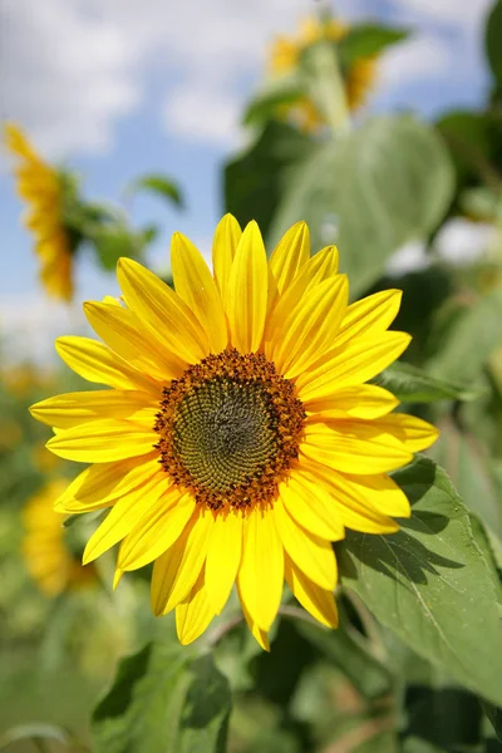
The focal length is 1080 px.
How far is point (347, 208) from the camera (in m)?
0.55
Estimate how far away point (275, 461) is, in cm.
40.8
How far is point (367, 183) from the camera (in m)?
0.56
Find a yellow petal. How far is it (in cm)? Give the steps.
Position in the image: (249, 291)
Opposite edges: (245, 352), (252, 222)
Size in the image = √((252 − 245)² + (352 − 222)²) = 130 px
Physical size ≈ 4.6 cm
Distance from the camera = focal length × physical size / size in the image = 1080 × 4.6 / 130 = 38.2 cm
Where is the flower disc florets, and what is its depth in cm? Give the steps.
Position in the image: (230, 429)
Opposite edges: (217, 508), (241, 354)
Size in the image = √((241 − 217)² + (508 − 354)²) = 156 px
Physical size ≈ 6.1 cm
Distance from the camera = focal length × physical size / size in the image = 1080 × 6.1 / 156 = 42.2 cm
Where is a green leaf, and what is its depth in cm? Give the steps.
Position in the image: (345, 188)
Opposite edges: (225, 188), (451, 191)
Size in the image = √((451 − 225)² + (191 − 188)²) = 226 px
Physical size ≈ 11.8 cm
Distance from the camera = focal length × physical size / size in the image = 1080 × 11.8 / 226 = 56.4 cm
